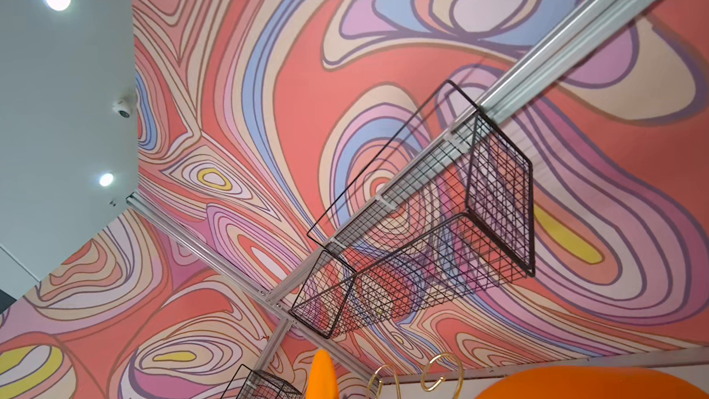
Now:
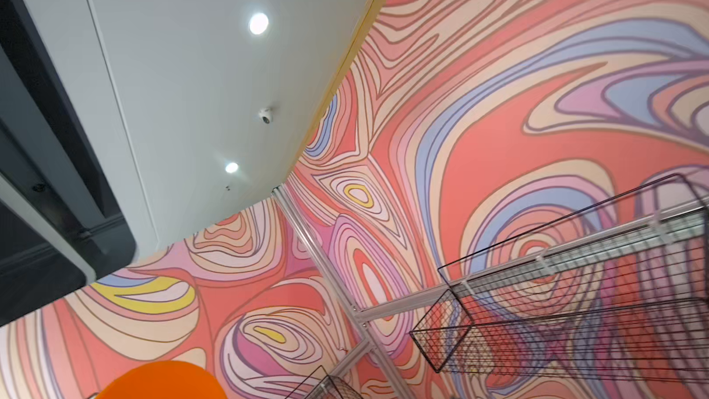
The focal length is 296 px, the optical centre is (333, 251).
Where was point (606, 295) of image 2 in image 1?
[447, 210]
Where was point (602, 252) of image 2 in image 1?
[422, 175]
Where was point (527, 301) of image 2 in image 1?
[392, 236]
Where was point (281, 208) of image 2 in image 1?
[145, 216]
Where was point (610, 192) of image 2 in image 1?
[415, 112]
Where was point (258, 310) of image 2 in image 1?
[153, 338]
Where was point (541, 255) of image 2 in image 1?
[380, 194]
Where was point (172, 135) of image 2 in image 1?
[3, 166]
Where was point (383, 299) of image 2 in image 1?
[283, 274]
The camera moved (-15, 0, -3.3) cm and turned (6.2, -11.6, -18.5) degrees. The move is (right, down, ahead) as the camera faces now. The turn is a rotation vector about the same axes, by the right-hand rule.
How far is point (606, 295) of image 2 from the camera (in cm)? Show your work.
Match in image 1: (447, 210)
Lens distortion: small
Without the rotation = (447, 210) rotated by (-6.2, 11.6, 18.5) degrees = (524, 292)
Shift in x = 524 − 606 = -82 px
Pixels from centre = 524 − 333 = 191 px
Depth = (focal length × move right − pixels from centre × move ahead) / shift = (296 × (-15) − 191 × (-3.3)) / (-82) = (-4440 − (-630.3)) / (-82) = -3809.7 / (-82) = 46.5 cm
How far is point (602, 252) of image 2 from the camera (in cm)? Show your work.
Match in image 1: (422, 175)
Lens distortion: small
Without the rotation = (422, 175) rotated by (-6.2, 11.6, 18.5) degrees = (506, 247)
Shift in x = 506 − 602 = -96 px
Pixels from centre = 506 − 333 = 173 px
Depth = (focal length × move right − pixels from centre × move ahead) / shift = (296 × (-15) − 173 × (-3.3)) / (-96) = (-4440 − (-570.9)) / (-96) = -3869.1 / (-96) = 40.3 cm
